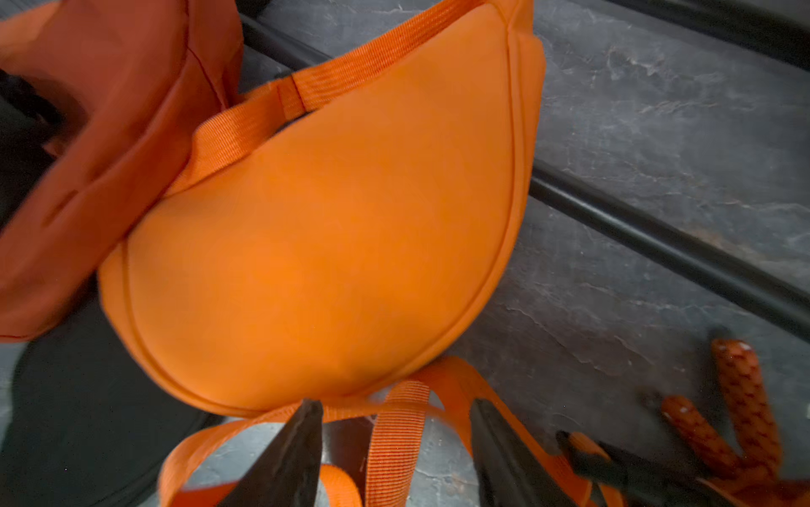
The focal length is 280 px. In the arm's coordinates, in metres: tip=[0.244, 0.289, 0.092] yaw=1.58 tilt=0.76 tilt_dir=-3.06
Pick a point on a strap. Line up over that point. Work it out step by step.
Strap: pixel (234, 132)
Going straight down, the gripper lands at: (406, 382)
Gap right in the picture ≈ -0.105 m
Gap up in the picture ≈ 0.136 m
Picture right, in the arm's axes = (cos(yaw), sin(yaw)) = (cos(1.58), sin(1.58)) = (-0.009, 1.000)
Picture up, in the arm's axes = (-sin(yaw), cos(yaw)) = (-1.000, -0.009)
Move = gap right * picture right + gap up * picture up = -0.105 * (-0.009, 1.000) + 0.136 * (-1.000, -0.009) = (-0.135, -0.106) m
Target = tip + move = (0.244, 0.289) + (-0.135, -0.106) = (0.109, 0.183) m
Length of the move = sqrt((-0.135)^2 + (-0.106)^2) = 0.172 m
Already lined up (within 0.02 m)? 0.172 >= 0.02, so no
